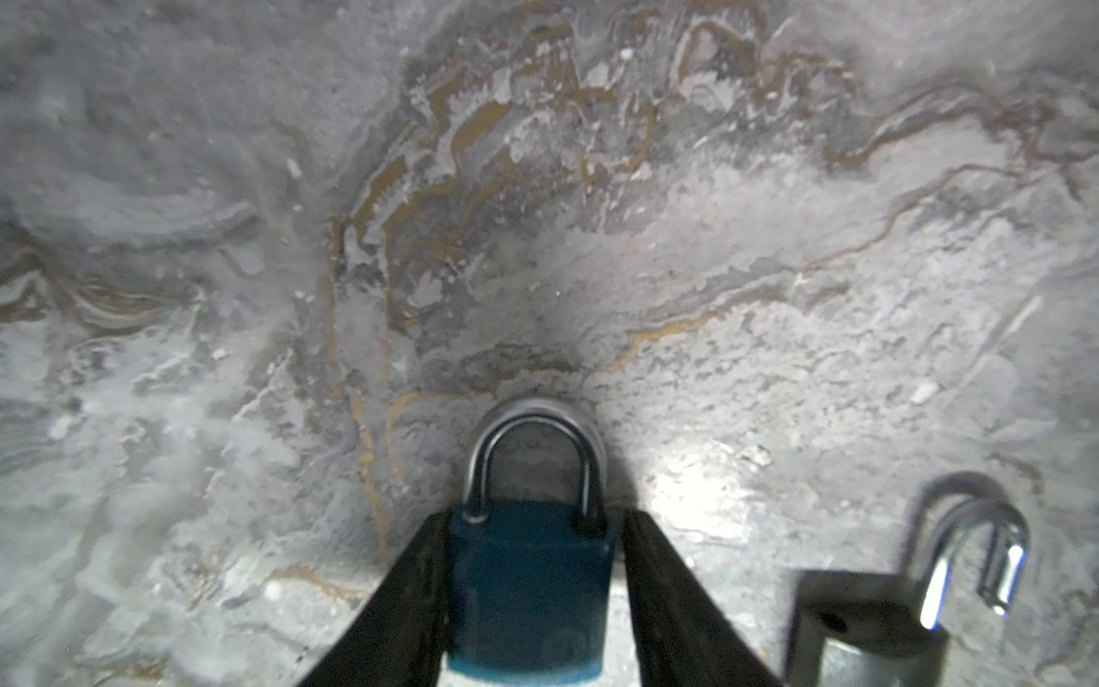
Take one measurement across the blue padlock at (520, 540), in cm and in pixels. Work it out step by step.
Physical span ≈ 3.6 cm
Opposite edges: (450, 540), (617, 542)
Span in pixels = √((617 − 450)² + (542 − 540)²) = 167 px
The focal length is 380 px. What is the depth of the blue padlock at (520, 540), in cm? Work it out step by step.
Depth = focal length × physical span ÷ span in pixels = 380 × 3.6 ÷ 167 = 8.2 cm
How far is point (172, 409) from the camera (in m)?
0.09
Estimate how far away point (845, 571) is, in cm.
9.7
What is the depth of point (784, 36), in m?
0.08
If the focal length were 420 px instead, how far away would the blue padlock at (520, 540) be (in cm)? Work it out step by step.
Depth = focal length × physical span ÷ span in pixels = 420 × 3.6 ÷ 167 = 9.1 cm
